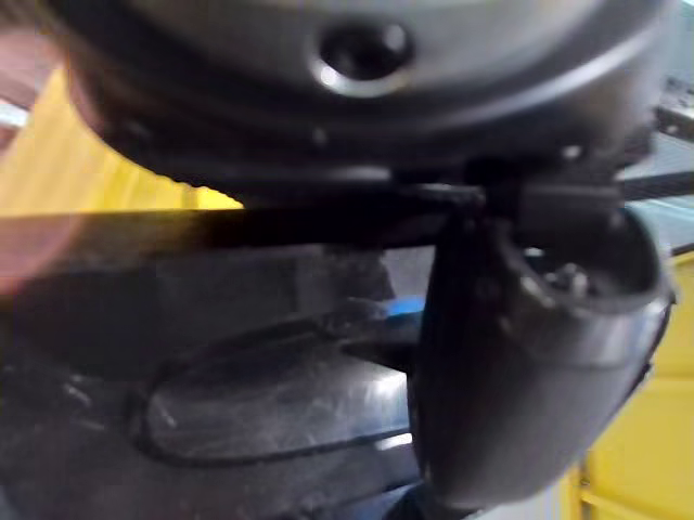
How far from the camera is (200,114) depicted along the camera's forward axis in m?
0.05

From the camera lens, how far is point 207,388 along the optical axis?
0.08 m

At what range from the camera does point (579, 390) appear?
45 millimetres

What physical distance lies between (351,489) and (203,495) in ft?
0.14

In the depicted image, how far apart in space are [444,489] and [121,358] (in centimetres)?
7.4

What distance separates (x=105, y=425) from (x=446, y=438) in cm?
7.7

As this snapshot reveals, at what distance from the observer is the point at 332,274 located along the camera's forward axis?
7.0cm

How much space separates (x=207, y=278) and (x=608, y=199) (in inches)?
2.76

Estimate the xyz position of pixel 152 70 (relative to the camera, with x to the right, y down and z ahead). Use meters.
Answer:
(-0.027, -0.028, 0.042)

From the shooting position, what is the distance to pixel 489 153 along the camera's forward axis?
0.159 ft

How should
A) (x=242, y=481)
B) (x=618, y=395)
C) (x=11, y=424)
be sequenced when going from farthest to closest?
(x=242, y=481)
(x=11, y=424)
(x=618, y=395)

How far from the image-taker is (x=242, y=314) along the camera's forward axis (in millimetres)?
71

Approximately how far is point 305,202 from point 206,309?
0.101 ft

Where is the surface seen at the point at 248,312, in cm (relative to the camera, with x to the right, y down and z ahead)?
(-2.5, 0.7, 7.2)

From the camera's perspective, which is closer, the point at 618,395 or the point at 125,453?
the point at 618,395

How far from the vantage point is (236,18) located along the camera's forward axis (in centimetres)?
3.8

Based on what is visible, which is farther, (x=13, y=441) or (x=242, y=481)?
(x=242, y=481)

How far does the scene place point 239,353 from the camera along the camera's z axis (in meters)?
0.08

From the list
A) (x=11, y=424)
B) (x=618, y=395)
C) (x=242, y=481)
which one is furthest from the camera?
(x=242, y=481)

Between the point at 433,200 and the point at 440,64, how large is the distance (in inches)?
0.99

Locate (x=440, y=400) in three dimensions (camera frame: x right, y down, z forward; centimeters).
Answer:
(1.5, 2.3, 6.2)

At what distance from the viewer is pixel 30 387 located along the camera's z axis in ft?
0.22
